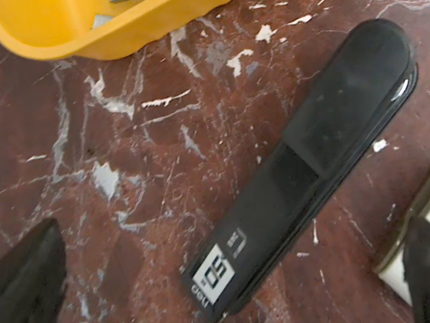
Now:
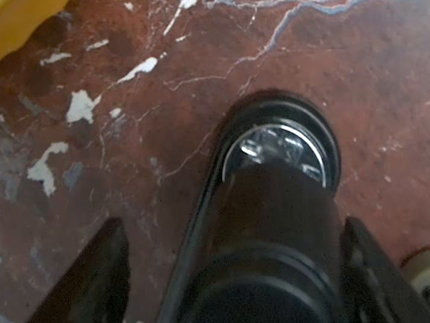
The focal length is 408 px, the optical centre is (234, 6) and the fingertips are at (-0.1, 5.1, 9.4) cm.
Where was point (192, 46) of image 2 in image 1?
[331, 13]
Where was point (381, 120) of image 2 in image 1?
out of view
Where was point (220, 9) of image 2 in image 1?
out of view
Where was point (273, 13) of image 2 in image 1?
[379, 4]
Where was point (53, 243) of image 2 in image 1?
[231, 103]
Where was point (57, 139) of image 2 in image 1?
[247, 47]
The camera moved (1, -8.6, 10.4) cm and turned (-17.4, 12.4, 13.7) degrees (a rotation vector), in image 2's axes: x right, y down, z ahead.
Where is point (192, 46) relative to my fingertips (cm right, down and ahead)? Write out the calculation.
Match in image 1: (331, 13)
Lens distortion: small
Corrected for the turn = (331, 13) rotated by (17.4, -12.4, -13.7) degrees = (227, -125)
Disparity in y = -125 - 46 = -171 px
Pixels from centre = -125 - 6 = -131 px
Depth = (focal length · move down - pixels from centre · move ahead) / disparity = (408 · (-8.6) - (-131) · 10.4) / (-171) = (-3508.8 - (-1362.4)) / (-171) = -2146.4 / (-171) = 12.6 cm
Right of the camera = (x - centre x) · depth / focal length = (192 - 234) · 12.6 / 408 = -1.3 cm
Down from the camera = (y - centre y) · depth / focal length = (46 - 6) · 12.6 / 408 = 1.2 cm
Offset = (right, down, depth) - fingertips = (-1.3, 1.2, 12.6) - (-0.1, 5.1, 9.4) = (-1.2, -3.9, 3.2) cm
Would closing now pinch that exact spot? no
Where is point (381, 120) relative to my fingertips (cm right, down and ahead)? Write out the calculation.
Match in image 1: out of view, so can't triangulate
Depth by eye ≈ 12.0 cm
Right of the camera ≈ 4.3 cm
Down from the camera ≈ 3.1 cm
Offset = (right, down, depth) - fingertips = (4.3, 3.1, 12.0) - (-0.1, 5.1, 9.4) = (4.4, -2.0, 2.6) cm
Would closing now pinch that exact spot? no
